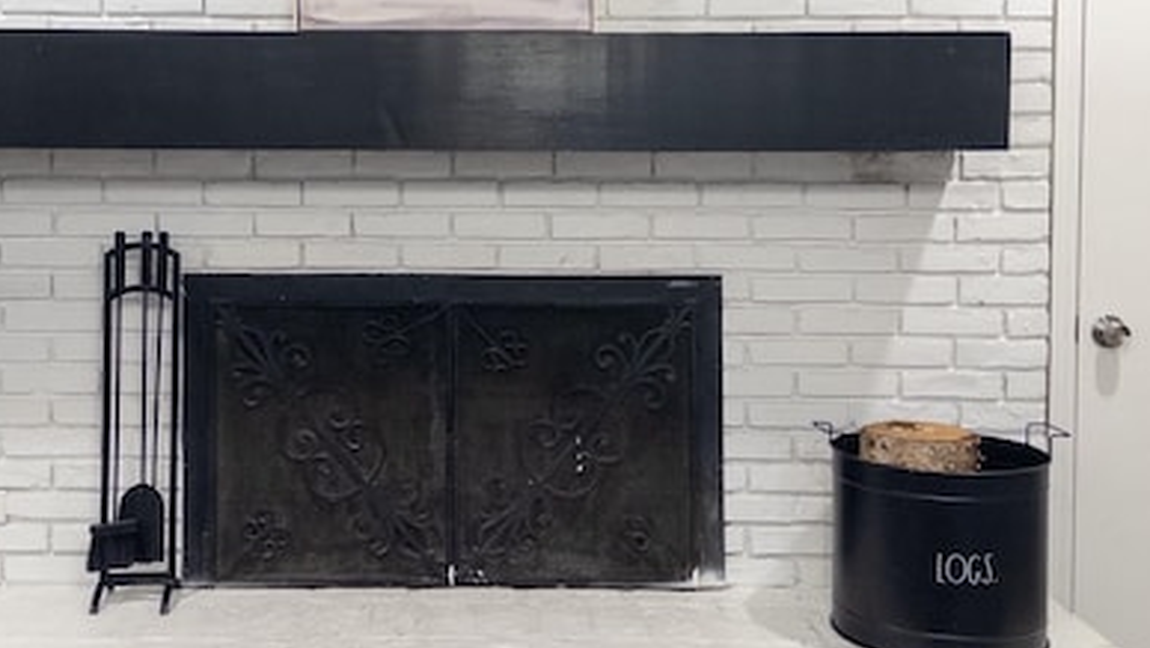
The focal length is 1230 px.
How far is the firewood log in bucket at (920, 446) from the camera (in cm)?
241.8
